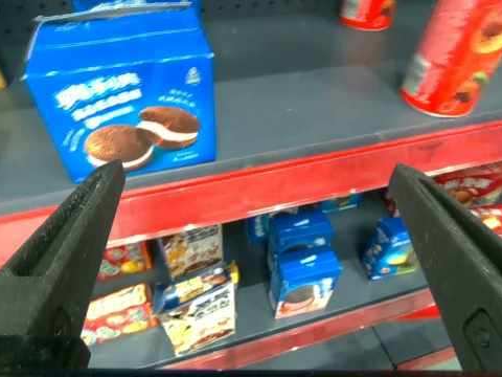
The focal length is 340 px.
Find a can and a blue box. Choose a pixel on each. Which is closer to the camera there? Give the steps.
Can: at (475, 26), depth ≈ 26.3 cm
Blue box: at (119, 76), depth ≈ 20.7 cm
Comparison: 20.7 < 26.3
Closer: blue box
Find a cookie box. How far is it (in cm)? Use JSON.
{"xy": [119, 314], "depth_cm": 53.8}
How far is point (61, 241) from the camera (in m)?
0.089
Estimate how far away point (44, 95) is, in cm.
20.2
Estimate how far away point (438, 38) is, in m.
0.286
